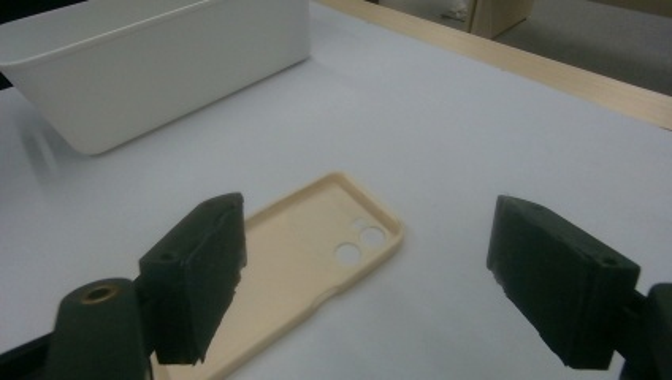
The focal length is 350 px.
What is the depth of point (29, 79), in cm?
24.8
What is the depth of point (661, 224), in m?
0.222
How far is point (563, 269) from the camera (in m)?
0.070
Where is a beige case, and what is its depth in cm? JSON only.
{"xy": [325, 235], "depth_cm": 23.5}
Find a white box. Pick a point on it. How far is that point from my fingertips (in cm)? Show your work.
Where the fingertips would meet: at (362, 209), depth: about 11.2 cm
White box: at (118, 64), depth: about 27.6 cm
Ahead = object depth - fingertip depth = 27.6 - 11.2 = 16.4 cm
Right of the fingertips: about -18.4 cm
Down from the fingertips: about -10.8 cm
Total distance = sqrt(ahead^2 + right^2 + down^2) = sqrt(16.4^2 + (-18.4)^2 + (-10.8)^2) = 26.9 cm
